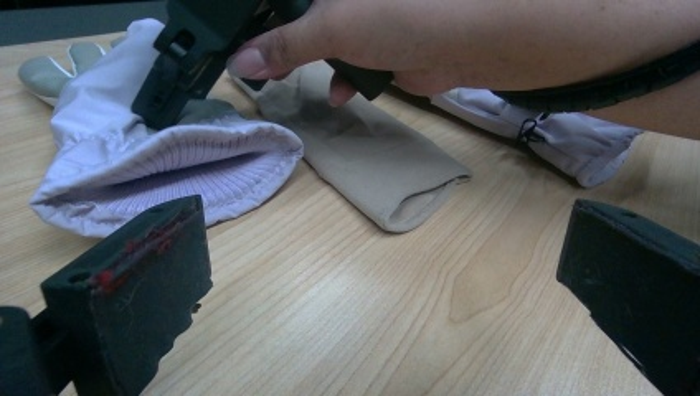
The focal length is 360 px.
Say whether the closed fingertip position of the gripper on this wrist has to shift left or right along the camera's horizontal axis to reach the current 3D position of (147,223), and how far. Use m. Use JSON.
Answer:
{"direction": "left", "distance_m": 0.048}

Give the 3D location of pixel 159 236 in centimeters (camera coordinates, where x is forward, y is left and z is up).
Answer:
(6.7, 3.6, -0.7)

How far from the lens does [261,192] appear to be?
19.5 cm

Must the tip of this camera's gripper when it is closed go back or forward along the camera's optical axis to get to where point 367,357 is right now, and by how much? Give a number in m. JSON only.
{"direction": "forward", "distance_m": 0.019}

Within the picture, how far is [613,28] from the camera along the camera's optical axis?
0.14m

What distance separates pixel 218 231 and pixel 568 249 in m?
0.15

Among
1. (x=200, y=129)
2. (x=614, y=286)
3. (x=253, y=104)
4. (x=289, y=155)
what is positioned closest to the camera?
(x=614, y=286)

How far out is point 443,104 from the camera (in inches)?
11.69

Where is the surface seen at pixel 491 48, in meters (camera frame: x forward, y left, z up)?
(0.156, -0.061, 0.065)

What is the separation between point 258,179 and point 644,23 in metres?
0.18

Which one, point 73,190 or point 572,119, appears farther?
point 572,119

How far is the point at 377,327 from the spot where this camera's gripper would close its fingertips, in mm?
53

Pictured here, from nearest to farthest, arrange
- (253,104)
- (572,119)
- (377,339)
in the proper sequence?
(377,339)
(572,119)
(253,104)

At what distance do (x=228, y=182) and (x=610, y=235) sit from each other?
168 millimetres

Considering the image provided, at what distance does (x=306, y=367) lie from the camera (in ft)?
0.42

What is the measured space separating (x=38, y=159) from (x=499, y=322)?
266mm

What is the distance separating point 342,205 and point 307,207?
0.064 feet

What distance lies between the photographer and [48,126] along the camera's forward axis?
0.24m

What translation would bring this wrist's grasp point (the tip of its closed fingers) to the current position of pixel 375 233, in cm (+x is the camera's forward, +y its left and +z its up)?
(7.3, -0.4, -1.1)

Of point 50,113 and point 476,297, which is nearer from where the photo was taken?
point 476,297

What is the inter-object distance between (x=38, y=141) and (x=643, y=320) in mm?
305

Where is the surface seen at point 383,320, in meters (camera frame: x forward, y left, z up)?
(0.146, -0.014, -0.050)

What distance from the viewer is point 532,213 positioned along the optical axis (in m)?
0.21

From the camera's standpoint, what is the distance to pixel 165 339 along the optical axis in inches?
2.71

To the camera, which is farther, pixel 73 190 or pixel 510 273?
pixel 510 273

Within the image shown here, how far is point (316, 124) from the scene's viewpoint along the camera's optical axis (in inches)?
10.08

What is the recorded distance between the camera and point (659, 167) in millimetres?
269
